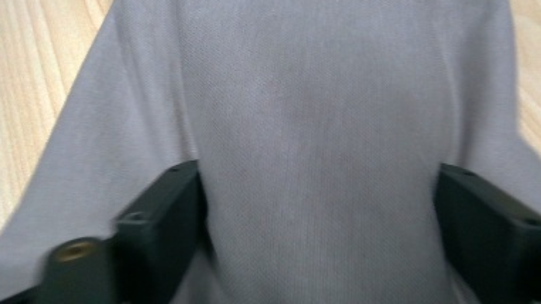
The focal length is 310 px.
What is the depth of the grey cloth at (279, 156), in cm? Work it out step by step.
Real span ≈ 15.2 cm
Opposite edges: (43, 156), (537, 156)
Apparent span = 537 - 43 = 494 px
Distance from the camera = focal length * real span / apparent span = 310 * 15.2 / 494 = 9.5 cm
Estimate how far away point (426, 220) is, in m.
0.086
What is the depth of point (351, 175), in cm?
8.7
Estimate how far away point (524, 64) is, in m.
0.127
